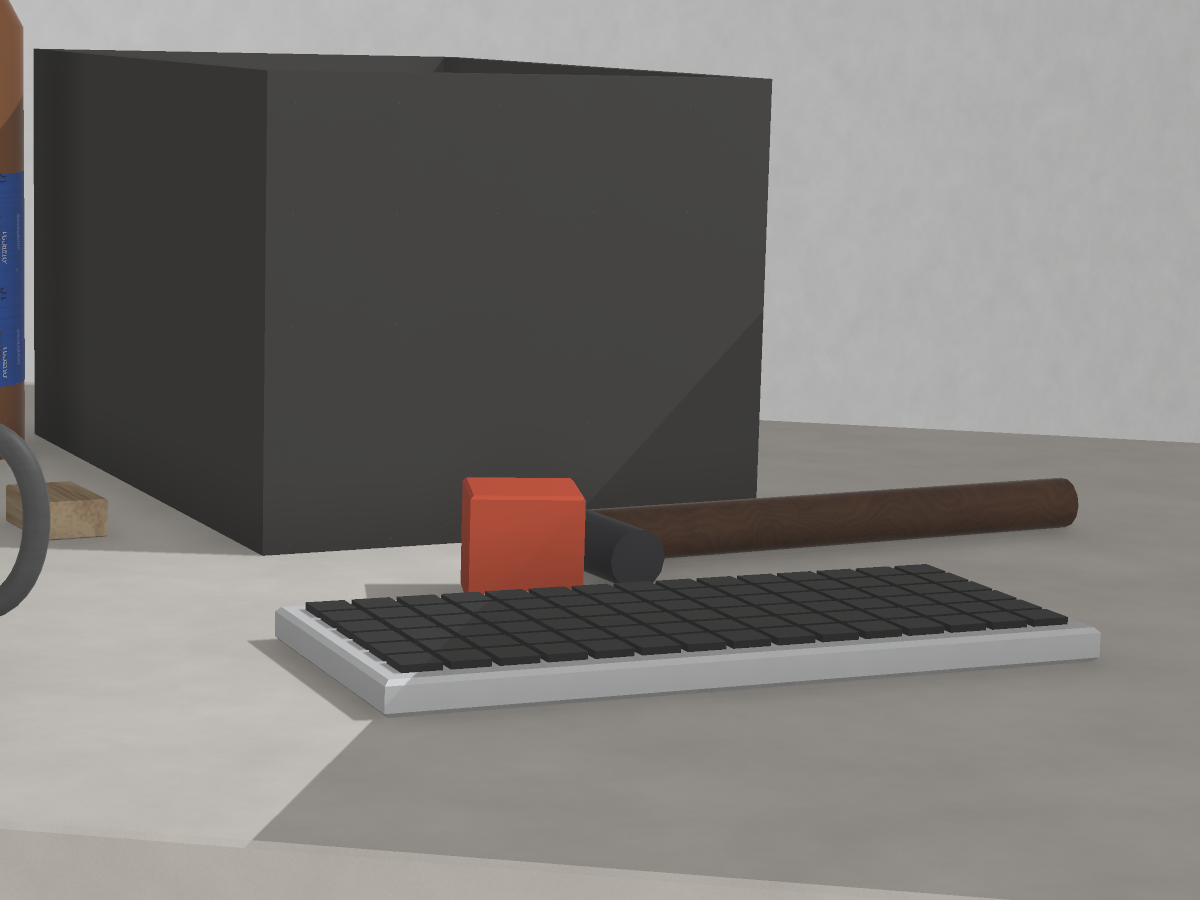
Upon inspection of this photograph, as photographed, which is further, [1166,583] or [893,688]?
[1166,583]

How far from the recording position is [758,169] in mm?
1365

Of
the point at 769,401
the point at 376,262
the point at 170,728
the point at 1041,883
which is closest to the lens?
the point at 1041,883

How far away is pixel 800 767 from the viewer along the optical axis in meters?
0.94

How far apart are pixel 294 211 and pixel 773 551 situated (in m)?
0.28

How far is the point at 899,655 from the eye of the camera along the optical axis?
42.32 inches

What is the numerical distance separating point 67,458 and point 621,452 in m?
0.35

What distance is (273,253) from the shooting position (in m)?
1.26

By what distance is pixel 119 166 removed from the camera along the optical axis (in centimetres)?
144.4

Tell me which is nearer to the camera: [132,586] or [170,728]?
[170,728]

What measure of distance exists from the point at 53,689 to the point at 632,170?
1.440 feet

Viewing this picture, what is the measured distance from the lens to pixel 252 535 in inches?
50.73

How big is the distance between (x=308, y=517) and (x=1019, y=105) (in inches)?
178.30

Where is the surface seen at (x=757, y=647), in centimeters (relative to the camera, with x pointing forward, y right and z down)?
(105.9, 6.0, 7.5)

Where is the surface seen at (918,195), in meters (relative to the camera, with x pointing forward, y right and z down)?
(5.522, 0.629, -0.503)

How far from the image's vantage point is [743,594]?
1.14 meters

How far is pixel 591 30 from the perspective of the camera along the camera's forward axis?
5.01 metres
